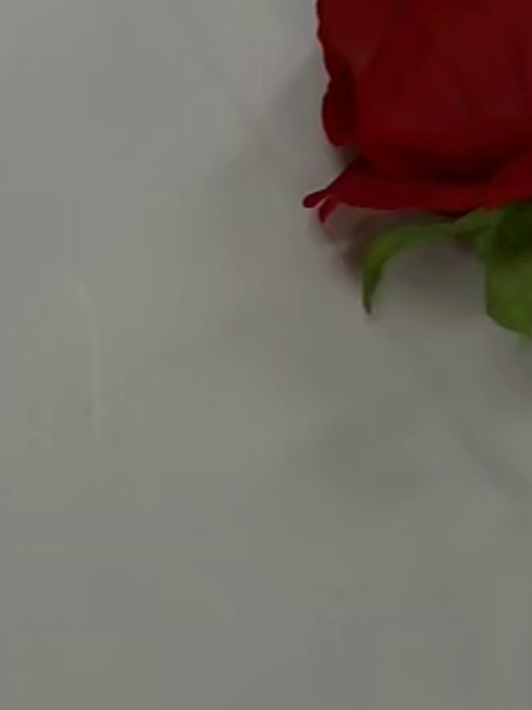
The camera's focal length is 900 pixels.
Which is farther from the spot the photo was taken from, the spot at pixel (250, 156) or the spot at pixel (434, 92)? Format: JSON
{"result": "spot at pixel (250, 156)"}
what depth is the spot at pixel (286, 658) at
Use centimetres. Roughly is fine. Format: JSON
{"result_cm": 17}
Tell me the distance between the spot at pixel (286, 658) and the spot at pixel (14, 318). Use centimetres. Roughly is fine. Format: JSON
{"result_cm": 9}
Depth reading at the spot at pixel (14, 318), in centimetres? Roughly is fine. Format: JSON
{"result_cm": 18}
